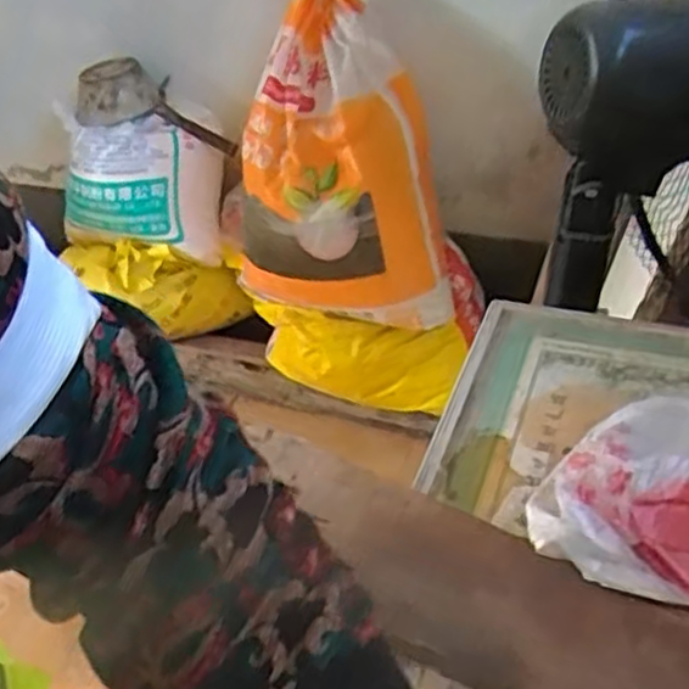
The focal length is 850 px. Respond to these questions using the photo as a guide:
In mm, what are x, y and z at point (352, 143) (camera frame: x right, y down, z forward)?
(11, -325, 1393)

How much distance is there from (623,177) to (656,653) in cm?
40.8

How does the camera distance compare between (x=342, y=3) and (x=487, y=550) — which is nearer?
(x=487, y=550)

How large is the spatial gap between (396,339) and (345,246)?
0.20m

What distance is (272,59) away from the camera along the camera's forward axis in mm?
1470

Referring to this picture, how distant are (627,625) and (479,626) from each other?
74 mm

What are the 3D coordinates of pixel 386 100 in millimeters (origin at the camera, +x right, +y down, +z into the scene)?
(66, -391, 1391)

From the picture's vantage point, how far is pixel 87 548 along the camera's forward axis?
0.863ft

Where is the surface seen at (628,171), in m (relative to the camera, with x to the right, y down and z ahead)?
(0.222, -0.136, 0.697)

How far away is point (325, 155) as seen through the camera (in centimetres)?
140.1

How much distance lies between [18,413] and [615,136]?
1.734 ft

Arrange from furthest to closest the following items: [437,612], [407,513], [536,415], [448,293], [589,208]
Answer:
[448,293]
[589,208]
[536,415]
[407,513]
[437,612]

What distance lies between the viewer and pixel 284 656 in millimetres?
273

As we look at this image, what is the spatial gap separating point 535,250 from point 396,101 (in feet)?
1.56

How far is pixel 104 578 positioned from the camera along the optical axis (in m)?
0.28

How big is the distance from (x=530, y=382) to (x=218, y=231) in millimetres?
1169

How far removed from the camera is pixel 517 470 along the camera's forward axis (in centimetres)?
56.3

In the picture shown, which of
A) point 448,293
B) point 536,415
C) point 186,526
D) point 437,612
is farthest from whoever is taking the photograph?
point 448,293

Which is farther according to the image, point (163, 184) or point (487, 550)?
point (163, 184)

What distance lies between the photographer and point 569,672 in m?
0.41

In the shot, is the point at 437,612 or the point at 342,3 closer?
the point at 437,612

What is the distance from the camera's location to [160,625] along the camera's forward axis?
0.914 feet

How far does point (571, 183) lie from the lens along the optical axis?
68.2 centimetres
